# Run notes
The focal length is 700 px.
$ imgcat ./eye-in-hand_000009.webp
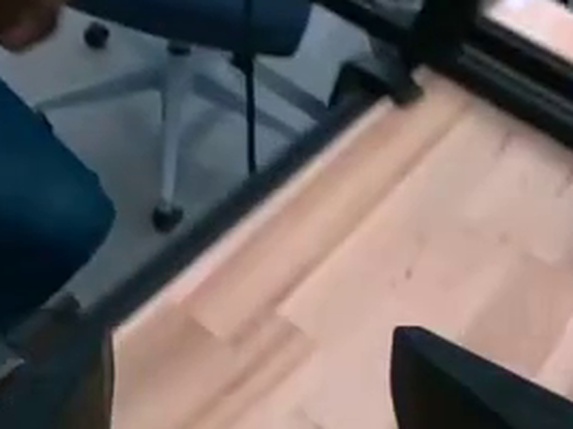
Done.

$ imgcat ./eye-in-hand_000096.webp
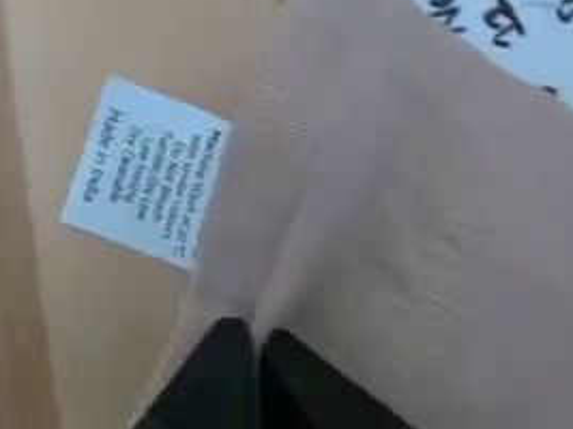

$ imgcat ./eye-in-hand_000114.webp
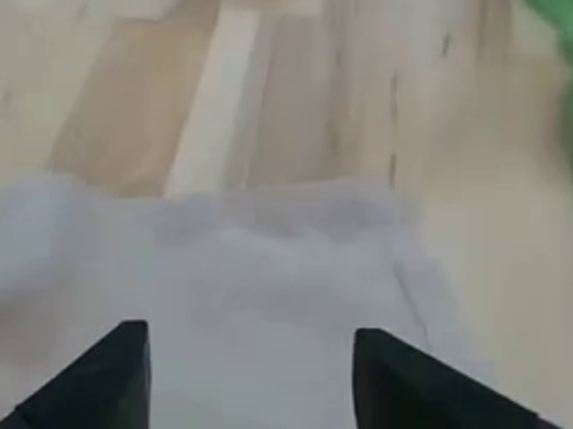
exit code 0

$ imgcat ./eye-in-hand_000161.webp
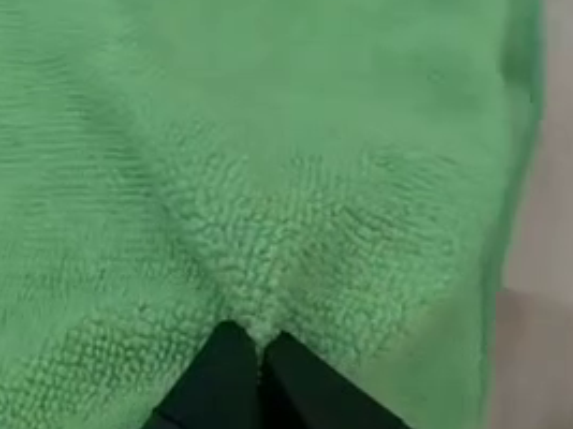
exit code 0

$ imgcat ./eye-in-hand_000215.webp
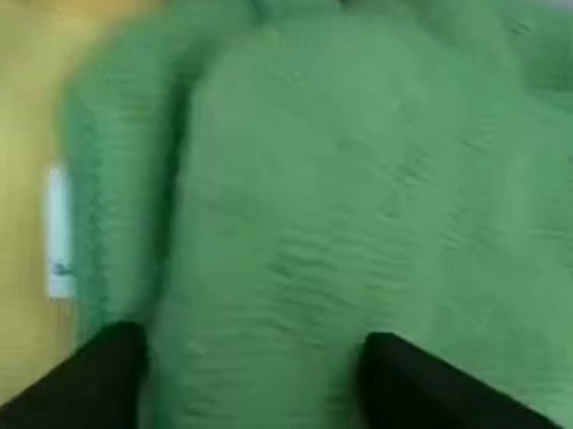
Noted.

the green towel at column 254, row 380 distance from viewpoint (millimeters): 96
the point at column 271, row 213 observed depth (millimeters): 99
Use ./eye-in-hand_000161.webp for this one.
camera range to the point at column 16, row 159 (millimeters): 153
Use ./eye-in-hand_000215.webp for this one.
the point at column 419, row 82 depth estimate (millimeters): 120
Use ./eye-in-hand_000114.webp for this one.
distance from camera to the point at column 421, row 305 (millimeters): 218
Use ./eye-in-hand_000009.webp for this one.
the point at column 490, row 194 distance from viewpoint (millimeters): 481
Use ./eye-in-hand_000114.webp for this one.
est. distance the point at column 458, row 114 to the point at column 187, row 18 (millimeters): 117
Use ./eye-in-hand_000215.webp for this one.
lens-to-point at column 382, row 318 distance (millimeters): 109
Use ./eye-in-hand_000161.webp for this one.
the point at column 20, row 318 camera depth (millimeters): 137
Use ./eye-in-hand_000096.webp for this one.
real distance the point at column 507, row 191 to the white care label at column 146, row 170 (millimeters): 53
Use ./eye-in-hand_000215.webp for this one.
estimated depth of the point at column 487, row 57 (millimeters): 163
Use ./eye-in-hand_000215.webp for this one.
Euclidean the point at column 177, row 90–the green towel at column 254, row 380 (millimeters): 44
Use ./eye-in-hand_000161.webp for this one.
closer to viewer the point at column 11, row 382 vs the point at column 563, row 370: point at column 11, row 382
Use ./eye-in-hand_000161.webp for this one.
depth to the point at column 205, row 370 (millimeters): 85
